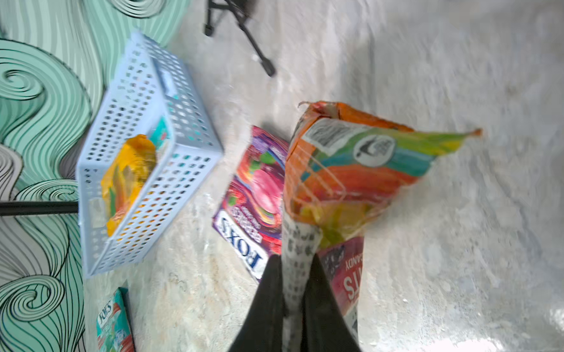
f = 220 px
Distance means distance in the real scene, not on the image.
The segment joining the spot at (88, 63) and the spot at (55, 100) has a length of 11 cm.
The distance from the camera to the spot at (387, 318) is 18 cm.
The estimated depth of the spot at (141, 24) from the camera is 45 cm.
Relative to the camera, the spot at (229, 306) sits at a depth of 28 cm.
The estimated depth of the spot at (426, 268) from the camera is 17 cm.
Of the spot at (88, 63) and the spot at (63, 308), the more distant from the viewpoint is the spot at (63, 308).
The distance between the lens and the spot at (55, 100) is 48 cm.
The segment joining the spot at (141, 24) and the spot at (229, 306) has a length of 54 cm.
